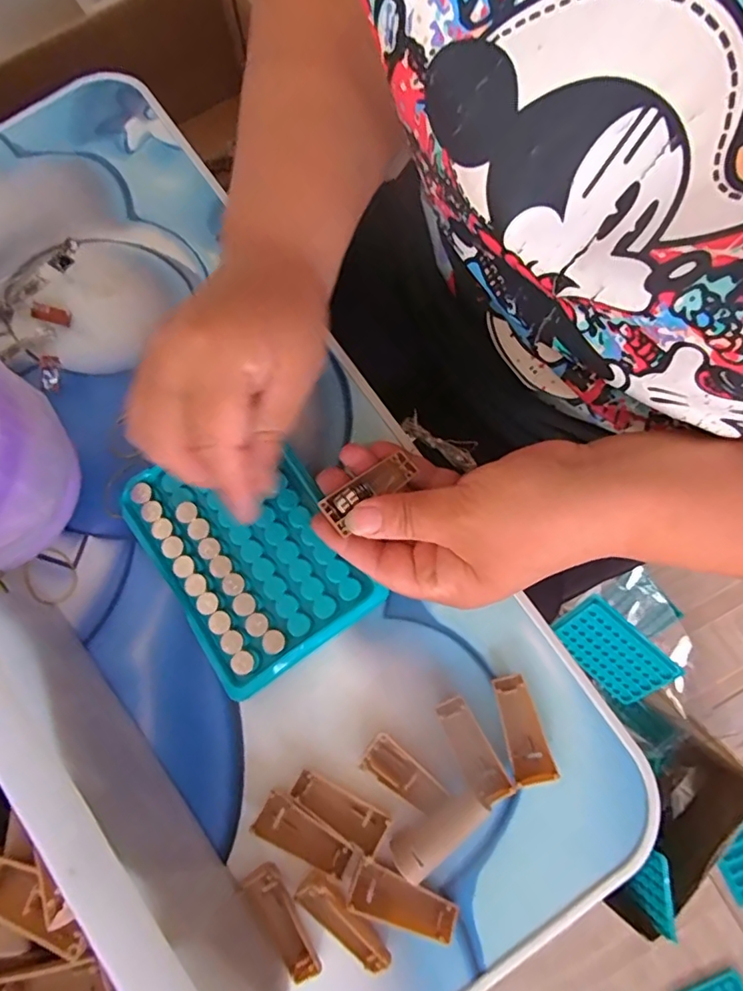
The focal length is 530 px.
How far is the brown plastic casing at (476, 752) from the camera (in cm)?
26.3
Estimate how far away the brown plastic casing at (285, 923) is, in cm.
25.1
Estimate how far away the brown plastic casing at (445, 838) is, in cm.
25.5
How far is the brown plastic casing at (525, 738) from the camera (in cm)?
26.4
